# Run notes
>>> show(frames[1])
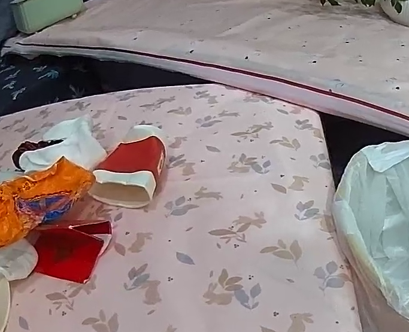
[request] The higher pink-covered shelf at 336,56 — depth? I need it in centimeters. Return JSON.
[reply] {"estimate_cm": 53.5}
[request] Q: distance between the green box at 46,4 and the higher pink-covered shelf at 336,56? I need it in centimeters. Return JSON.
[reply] {"estimate_cm": 78.2}
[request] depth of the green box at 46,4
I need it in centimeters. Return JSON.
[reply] {"estimate_cm": 88.4}
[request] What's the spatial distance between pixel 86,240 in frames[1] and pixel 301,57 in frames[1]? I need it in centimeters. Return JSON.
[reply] {"estimate_cm": 38.3}
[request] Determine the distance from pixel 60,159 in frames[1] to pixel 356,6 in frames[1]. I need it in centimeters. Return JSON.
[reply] {"estimate_cm": 75.1}
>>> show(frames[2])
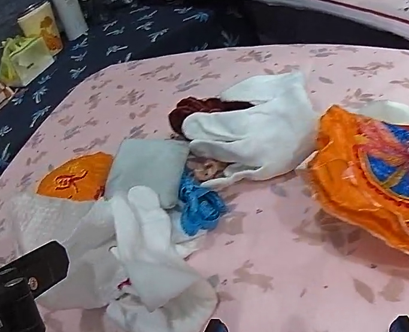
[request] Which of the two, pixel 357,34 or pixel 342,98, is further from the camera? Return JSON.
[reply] {"estimate": "pixel 357,34"}
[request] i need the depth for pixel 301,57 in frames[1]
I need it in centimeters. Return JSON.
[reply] {"estimate_cm": 52.0}
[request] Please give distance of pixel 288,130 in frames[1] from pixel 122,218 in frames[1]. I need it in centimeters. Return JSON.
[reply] {"estimate_cm": 21.7}
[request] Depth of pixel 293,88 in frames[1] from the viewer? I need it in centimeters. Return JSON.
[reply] {"estimate_cm": 48.5}
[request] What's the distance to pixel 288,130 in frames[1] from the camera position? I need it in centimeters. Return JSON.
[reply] {"estimate_cm": 43.9}
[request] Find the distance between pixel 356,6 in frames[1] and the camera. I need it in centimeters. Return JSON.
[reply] {"estimate_cm": 79.3}
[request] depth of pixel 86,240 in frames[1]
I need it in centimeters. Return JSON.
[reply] {"estimate_cm": 34.4}
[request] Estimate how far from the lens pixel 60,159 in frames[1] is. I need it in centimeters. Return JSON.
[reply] {"estimate_cm": 38.4}
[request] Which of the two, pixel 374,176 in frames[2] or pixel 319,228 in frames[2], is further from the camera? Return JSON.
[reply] {"estimate": "pixel 319,228 in frames[2]"}
